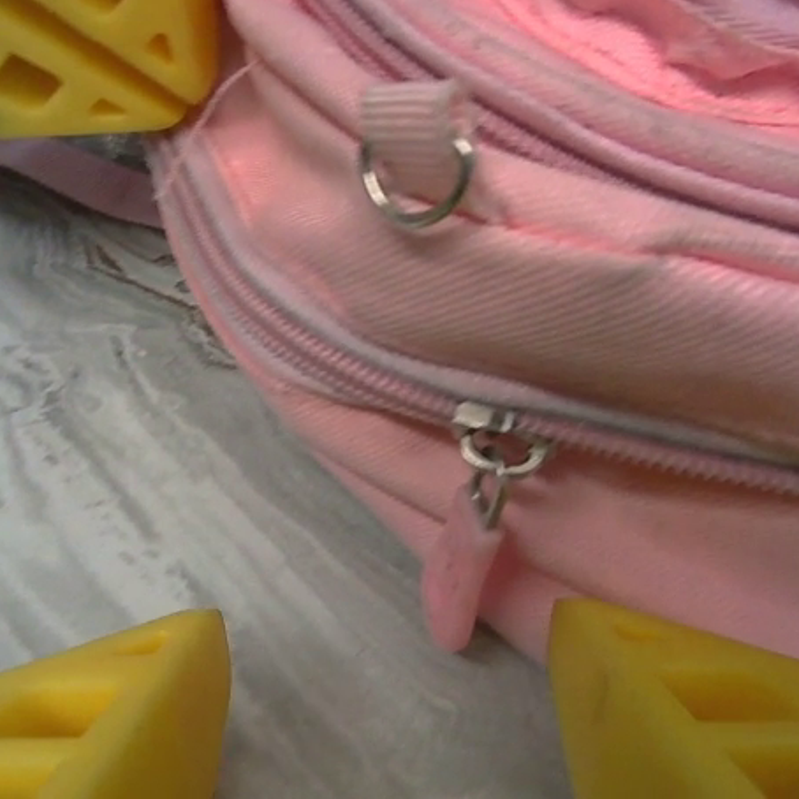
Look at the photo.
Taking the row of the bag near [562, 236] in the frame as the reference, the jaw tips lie below it.
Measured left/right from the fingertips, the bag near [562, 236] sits 16 millimetres right.
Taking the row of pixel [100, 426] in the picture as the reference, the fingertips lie below it.
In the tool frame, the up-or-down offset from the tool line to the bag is 56 millimetres up.
